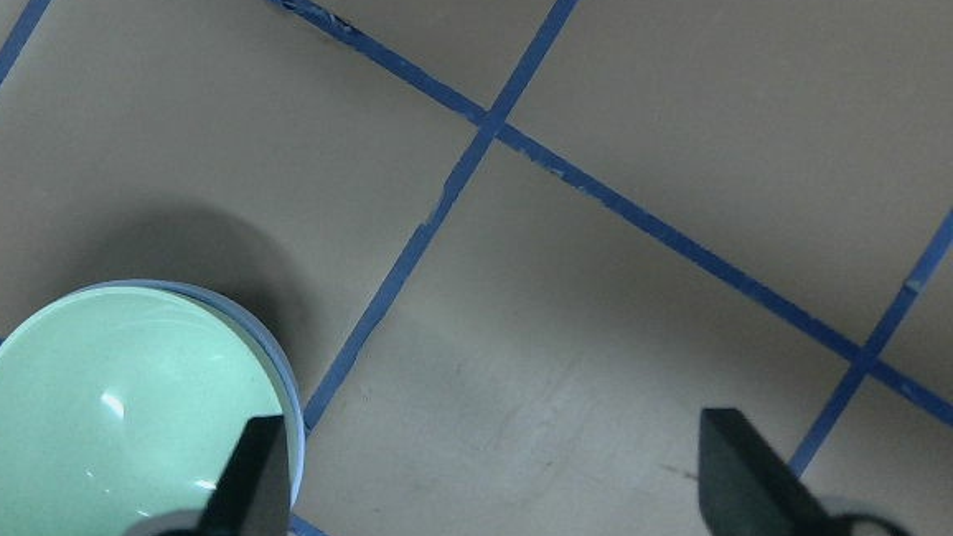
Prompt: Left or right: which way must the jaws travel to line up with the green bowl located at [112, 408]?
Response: It's left for the green bowl.

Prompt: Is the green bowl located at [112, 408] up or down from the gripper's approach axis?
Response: The gripper should go down.

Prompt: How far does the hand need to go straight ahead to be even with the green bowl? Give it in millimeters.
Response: 227 millimetres more.

